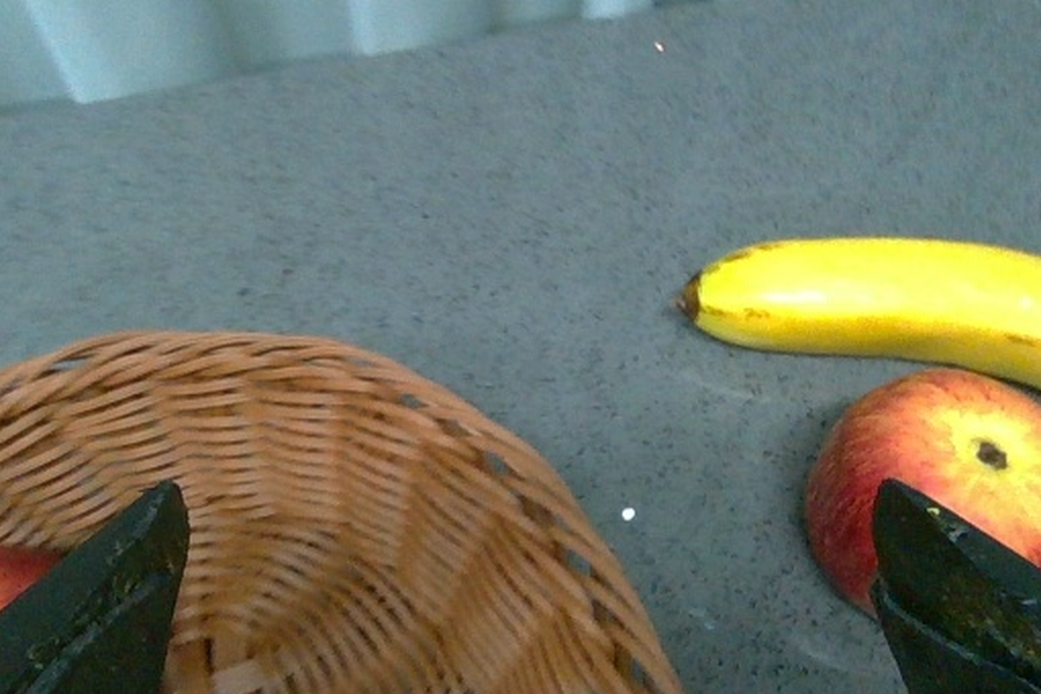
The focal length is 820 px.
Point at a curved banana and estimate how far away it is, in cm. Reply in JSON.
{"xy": [1007, 313], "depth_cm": 26.6}
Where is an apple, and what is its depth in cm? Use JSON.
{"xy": [962, 435], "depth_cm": 21.0}
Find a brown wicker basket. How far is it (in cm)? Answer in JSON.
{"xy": [409, 619], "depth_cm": 23.4}
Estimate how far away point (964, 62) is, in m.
0.392
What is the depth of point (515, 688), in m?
0.202
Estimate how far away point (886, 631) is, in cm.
10.0
